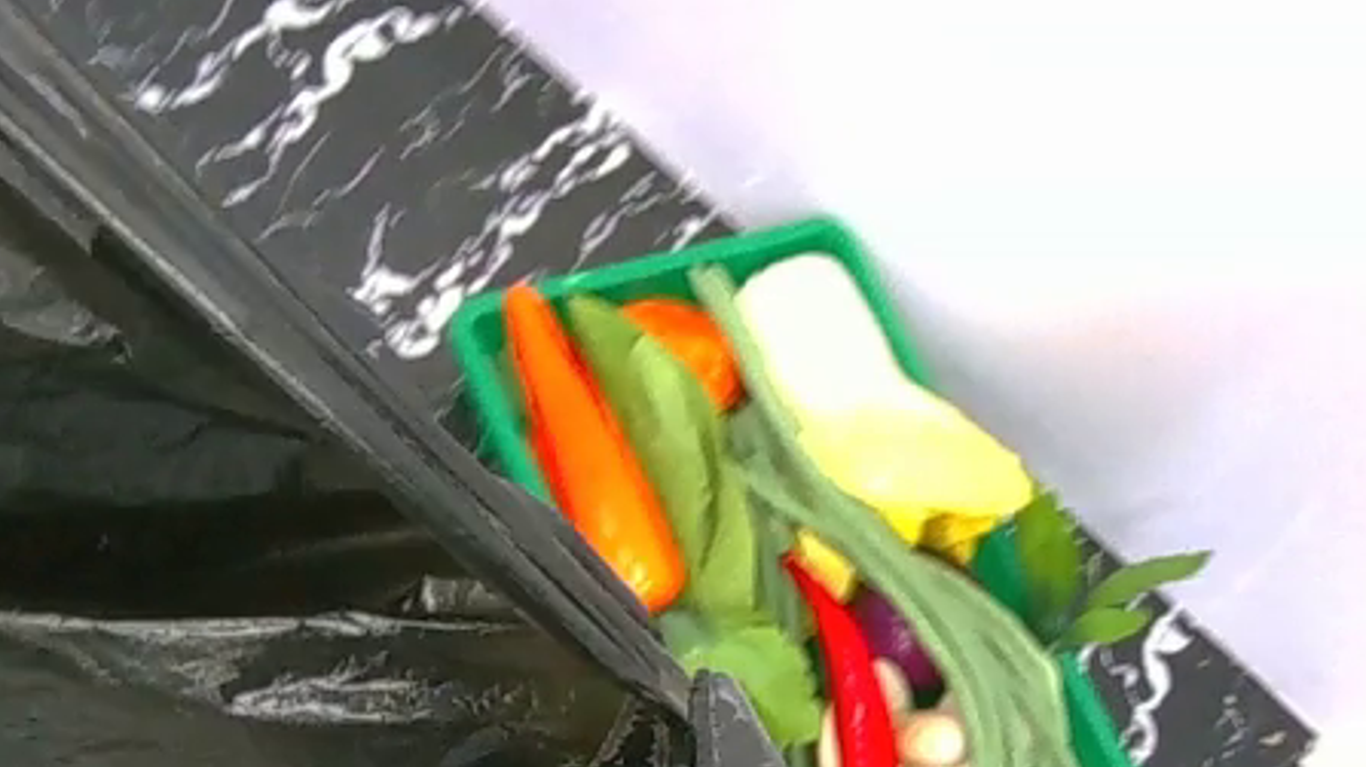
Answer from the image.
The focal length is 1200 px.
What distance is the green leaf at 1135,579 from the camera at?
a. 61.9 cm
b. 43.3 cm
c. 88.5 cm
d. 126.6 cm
a.
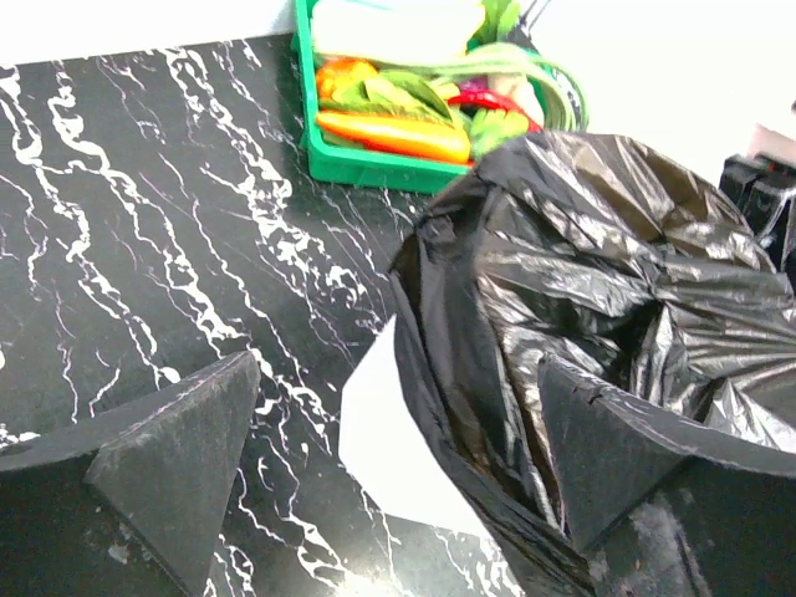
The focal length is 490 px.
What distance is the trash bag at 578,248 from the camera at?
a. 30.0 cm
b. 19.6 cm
b.
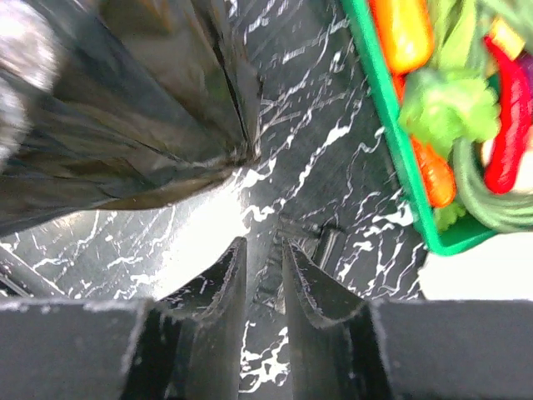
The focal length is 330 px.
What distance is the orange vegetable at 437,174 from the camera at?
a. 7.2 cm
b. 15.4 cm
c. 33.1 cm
c.
